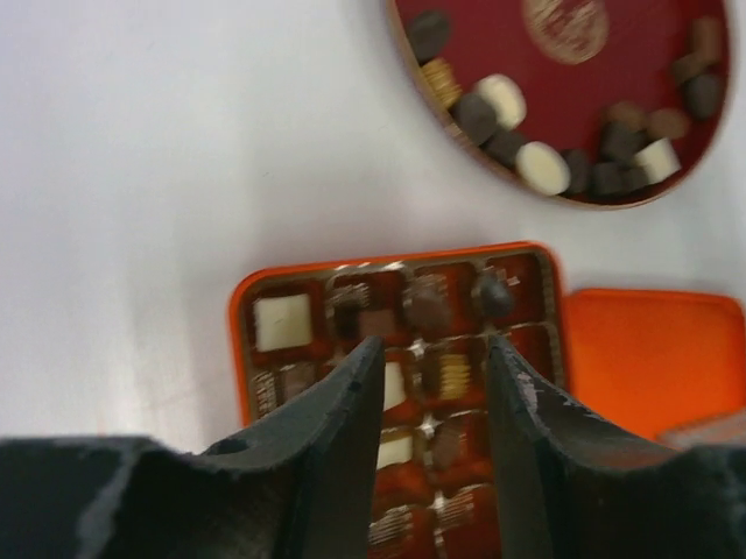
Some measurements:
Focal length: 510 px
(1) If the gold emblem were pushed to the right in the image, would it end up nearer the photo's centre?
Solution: no
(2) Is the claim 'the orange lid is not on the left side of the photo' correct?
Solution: yes
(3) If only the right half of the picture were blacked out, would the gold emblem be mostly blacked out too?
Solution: yes
